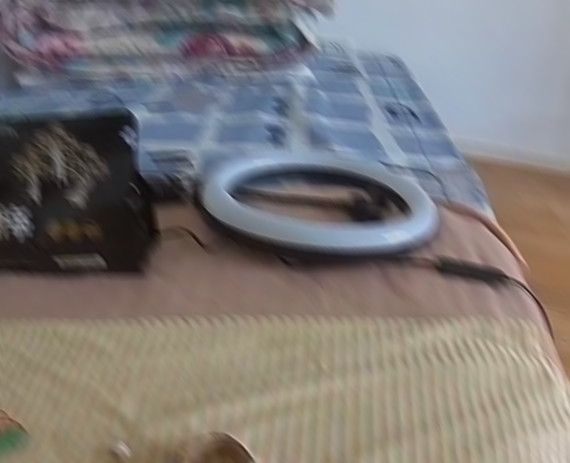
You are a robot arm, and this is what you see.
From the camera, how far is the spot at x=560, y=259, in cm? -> 119.7 centimetres
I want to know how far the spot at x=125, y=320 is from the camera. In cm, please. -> 42.0 centimetres
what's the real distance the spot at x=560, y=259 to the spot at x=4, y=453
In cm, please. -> 125.2 centimetres
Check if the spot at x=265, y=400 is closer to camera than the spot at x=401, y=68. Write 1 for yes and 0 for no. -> 1
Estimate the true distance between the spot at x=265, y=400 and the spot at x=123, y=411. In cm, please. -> 9.7 centimetres
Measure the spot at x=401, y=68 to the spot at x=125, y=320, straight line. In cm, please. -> 118.8 centimetres
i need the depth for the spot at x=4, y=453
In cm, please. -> 29.2 centimetres
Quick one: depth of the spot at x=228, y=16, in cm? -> 109.2 centimetres
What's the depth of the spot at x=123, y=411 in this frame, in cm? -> 33.1 centimetres
